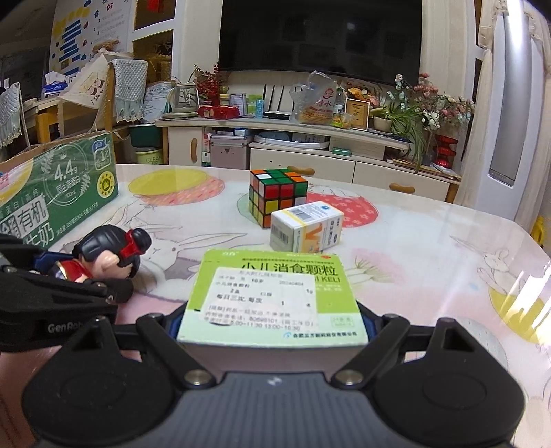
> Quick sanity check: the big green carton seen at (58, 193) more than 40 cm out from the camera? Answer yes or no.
no
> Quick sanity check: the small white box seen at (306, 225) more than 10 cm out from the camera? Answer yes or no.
yes
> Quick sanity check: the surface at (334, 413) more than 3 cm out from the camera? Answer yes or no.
yes
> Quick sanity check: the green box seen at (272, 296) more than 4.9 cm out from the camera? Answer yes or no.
yes
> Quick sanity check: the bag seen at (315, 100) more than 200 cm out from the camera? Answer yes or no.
no
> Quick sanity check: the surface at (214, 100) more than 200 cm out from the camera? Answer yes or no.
no
